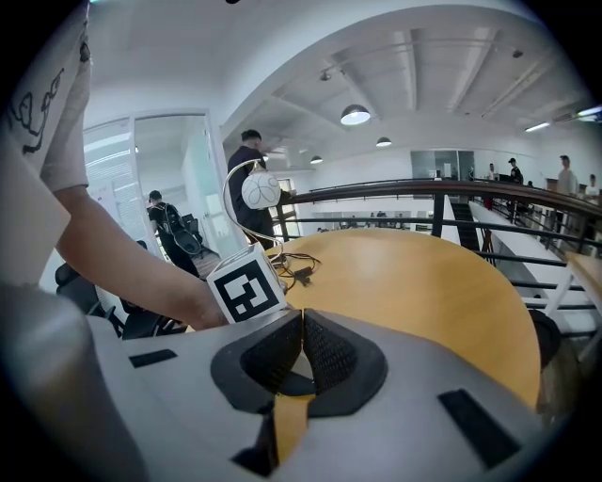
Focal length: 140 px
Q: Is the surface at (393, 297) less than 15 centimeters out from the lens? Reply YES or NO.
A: NO
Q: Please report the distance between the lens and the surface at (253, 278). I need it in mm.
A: Approximately 136 millimeters.
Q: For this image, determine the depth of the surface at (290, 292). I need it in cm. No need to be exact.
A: Estimated at 39 centimeters.
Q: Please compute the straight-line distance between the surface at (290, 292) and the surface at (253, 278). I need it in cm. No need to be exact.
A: I'd say 28 centimeters.
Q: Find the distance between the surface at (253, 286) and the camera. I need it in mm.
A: It's about 135 millimeters away.
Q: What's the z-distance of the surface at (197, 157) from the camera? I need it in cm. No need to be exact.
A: The camera is 165 centimeters from the surface at (197, 157).
